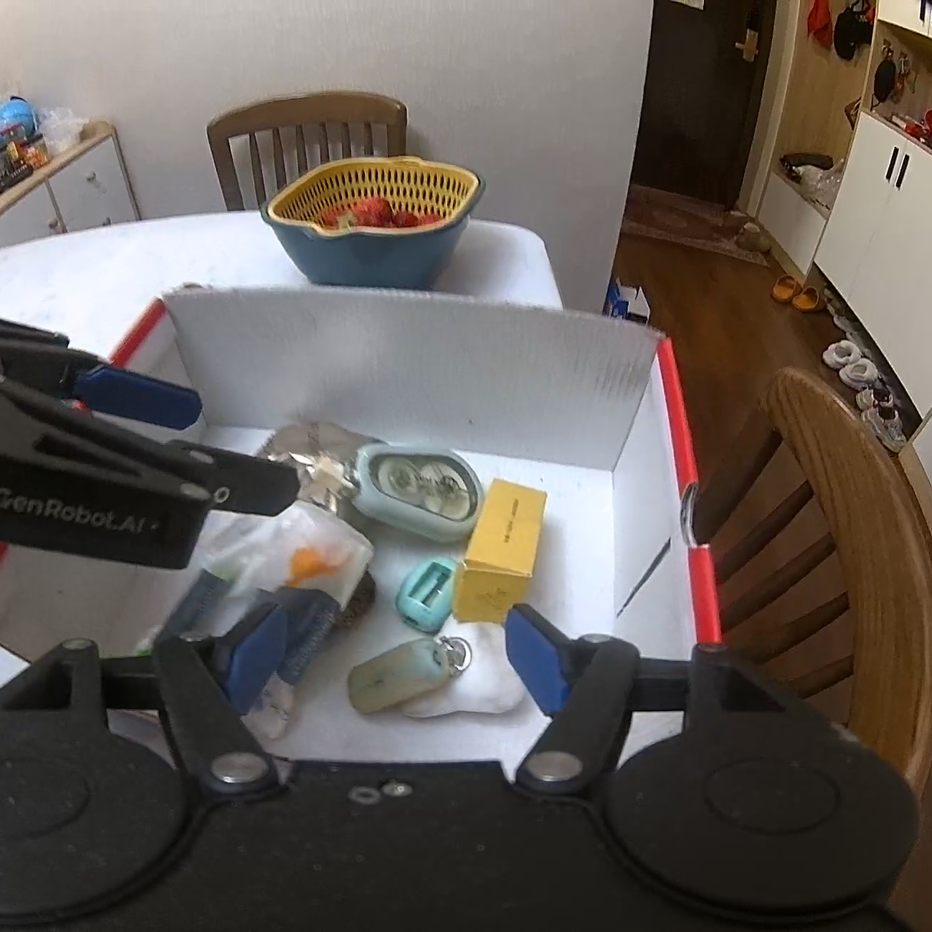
* **the yellow carton at x=495, y=571 real width (inches):** 1.2
* **the yellow carton at x=495, y=571 z-depth (inches):** 8.8
